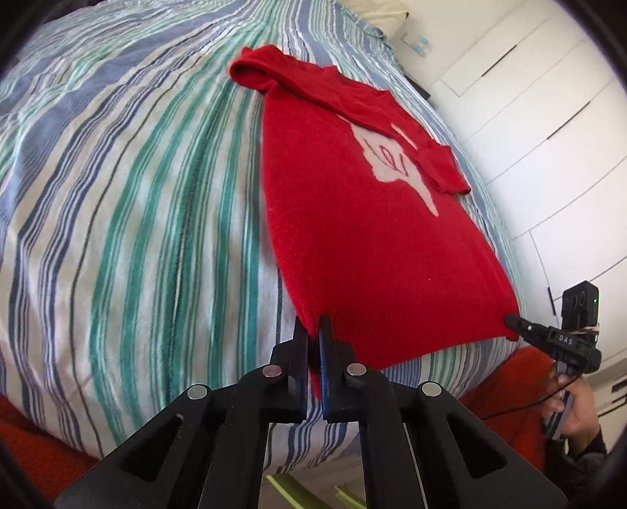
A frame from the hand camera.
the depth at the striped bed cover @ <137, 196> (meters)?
0.12 m.

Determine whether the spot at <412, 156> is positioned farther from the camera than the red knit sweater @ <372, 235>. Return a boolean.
True

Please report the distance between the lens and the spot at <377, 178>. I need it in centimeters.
23 cm.

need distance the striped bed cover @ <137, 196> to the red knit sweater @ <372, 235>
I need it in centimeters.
17 cm.

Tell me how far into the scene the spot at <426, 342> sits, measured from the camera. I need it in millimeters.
174 mm.

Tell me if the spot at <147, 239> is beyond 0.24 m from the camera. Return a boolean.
False

